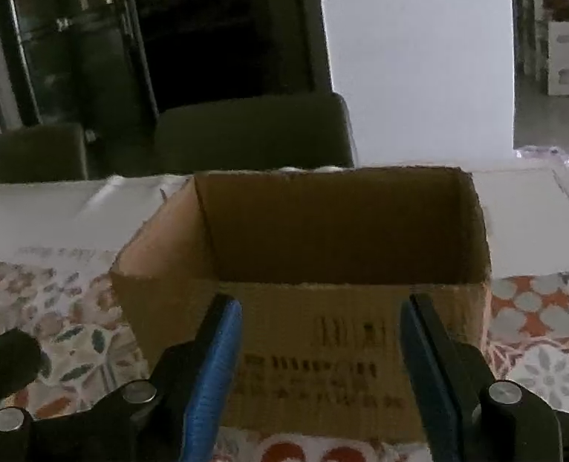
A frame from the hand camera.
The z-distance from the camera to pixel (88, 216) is 72.3 cm.
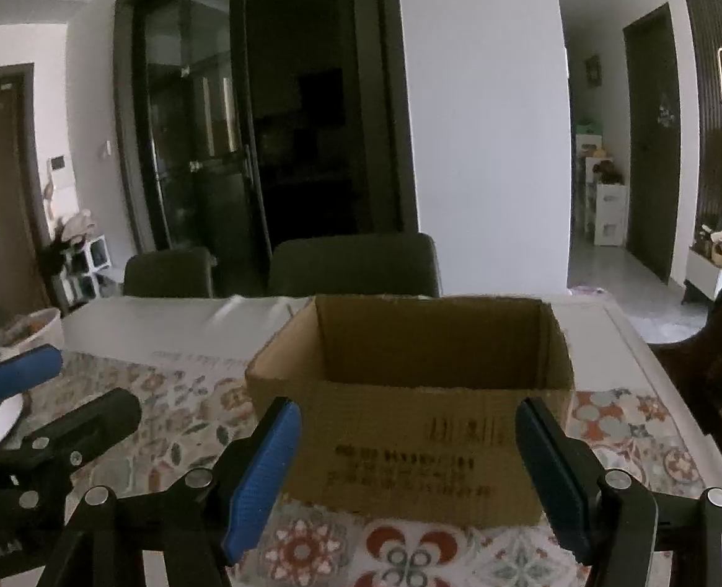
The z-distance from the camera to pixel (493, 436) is 21.9 cm.
